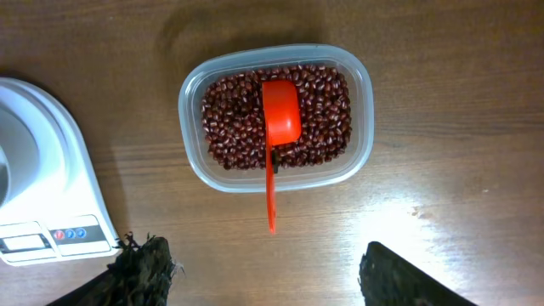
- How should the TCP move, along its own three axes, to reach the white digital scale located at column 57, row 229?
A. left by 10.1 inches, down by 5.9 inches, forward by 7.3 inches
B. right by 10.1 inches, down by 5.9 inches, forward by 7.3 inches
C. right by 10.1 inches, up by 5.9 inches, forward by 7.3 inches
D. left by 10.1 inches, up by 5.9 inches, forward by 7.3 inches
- A
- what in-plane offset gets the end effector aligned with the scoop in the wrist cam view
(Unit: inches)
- right by 0.3 inches, up by 0.6 inches
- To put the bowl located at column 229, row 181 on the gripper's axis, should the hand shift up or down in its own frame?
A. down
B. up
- A
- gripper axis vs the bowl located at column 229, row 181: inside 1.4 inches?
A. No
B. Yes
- A
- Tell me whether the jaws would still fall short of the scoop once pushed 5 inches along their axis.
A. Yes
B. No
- A
